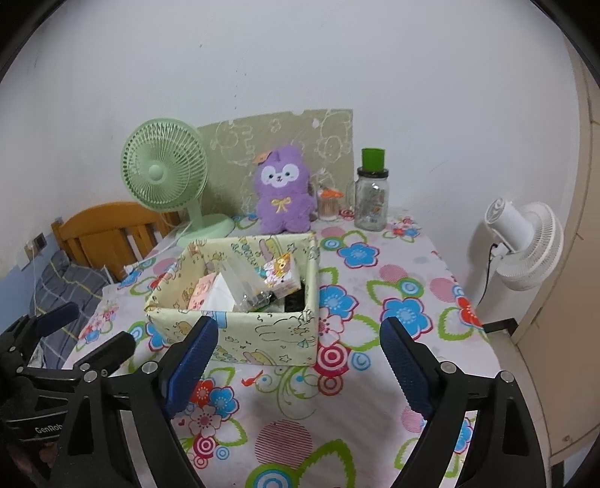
Q: What depth does the camera see the surface at (347, 104) at? Tell me briefly.
A: I'd estimate 48.3 cm.
Q: How far away does the surface at (243, 291) sit from the point where this was shot? Tell me briefly.
A: I'd say 25.8 cm.
Q: Find the real distance, not the image one, between the surface at (352, 68) and the surface at (411, 181). Tell me briefly.
A: 35.3 cm
Q: camera to the surface at (411, 181) distance pls
Tell me briefly.
A: Somewhere near 57.4 cm.
Q: Is the surface at (401, 241) farther from the camera than the surface at (234, 401)? Answer yes or no.
A: Yes
